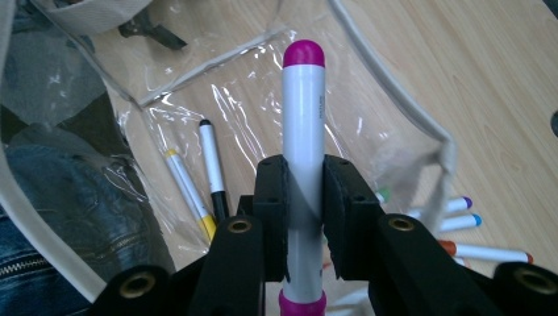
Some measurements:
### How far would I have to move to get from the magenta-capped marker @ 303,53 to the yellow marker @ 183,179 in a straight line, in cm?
roughly 26 centimeters

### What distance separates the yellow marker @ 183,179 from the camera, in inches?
roughly 13 inches

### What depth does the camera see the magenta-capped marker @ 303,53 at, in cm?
roughly 10 centimeters

